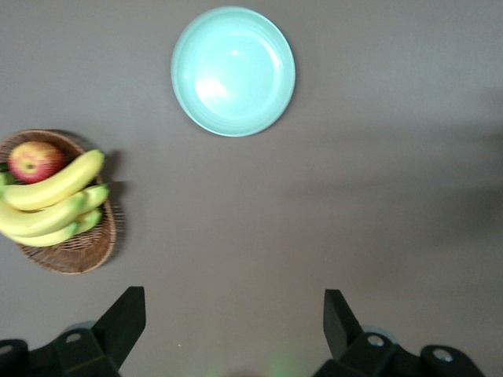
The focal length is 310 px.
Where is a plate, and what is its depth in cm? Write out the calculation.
Location: (233, 64)
Endpoints: (171, 71), (295, 71)
Apparent size = 295 - 171 = 124 px
Physical size ≈ 20.0 cm
Depth = focal length * physical size / apparent size = 310 * 20.0 / 124 = 50.0 cm
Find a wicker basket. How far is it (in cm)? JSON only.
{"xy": [86, 250], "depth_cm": 59.9}
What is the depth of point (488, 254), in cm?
59.0
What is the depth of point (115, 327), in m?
0.118
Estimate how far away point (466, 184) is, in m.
0.555
